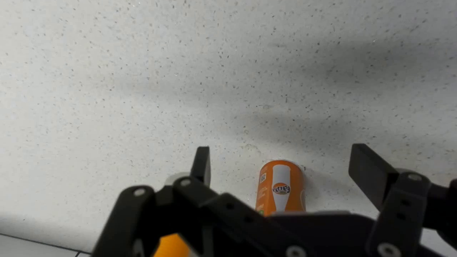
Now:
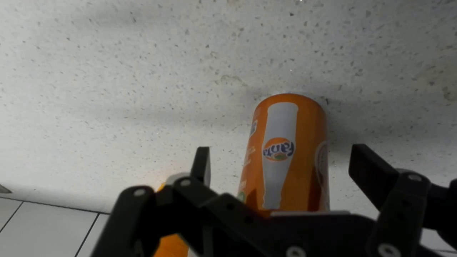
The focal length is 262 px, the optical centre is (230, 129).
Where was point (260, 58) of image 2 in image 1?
[272, 138]
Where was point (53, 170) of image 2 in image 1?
[63, 200]
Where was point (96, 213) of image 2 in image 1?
[77, 252]
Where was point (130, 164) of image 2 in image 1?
hidden
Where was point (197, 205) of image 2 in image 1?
on the gripper
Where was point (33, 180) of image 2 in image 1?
[31, 208]
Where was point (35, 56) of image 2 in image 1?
[123, 112]
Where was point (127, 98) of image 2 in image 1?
[175, 148]
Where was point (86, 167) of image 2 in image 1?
[102, 200]
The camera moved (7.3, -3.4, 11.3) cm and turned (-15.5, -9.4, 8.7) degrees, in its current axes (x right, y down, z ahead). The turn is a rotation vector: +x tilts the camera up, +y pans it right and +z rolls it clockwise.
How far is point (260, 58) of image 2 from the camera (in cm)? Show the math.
In image 1: (272, 138)
Lens distortion: small
Corrected for the turn = (272, 138) rotated by (15.5, 9.4, -8.7) degrees = (315, 54)
Parallax in x = 315 - 260 = 55 px
Pixels from centre = 315 - 230 = 85 px
Depth = (focal length × move right - pixels from centre × move ahead) / parallax = (262 × 7.3 - 85 × 11.3) / 55 = (1912.6 - 960.5) / 55 = 952.1 / 55 = 17.3 cm
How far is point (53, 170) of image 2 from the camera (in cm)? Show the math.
In image 1: (63, 200)
Lens distortion: small
Corrected for the turn = (63, 200) rotated by (15.5, 9.4, -8.7) degrees = (130, 143)
Parallax in x = 130 - 53 = 77 px
Pixels from centre = 130 - 230 = -100 px
Depth = (focal length × move right - pixels from centre × move ahead) / parallax = (262 × 7.3 - (-100) × 11.3) / 77 = (1912.6 - (-1130)) / 77 = 3042.6 / 77 = 39.5 cm
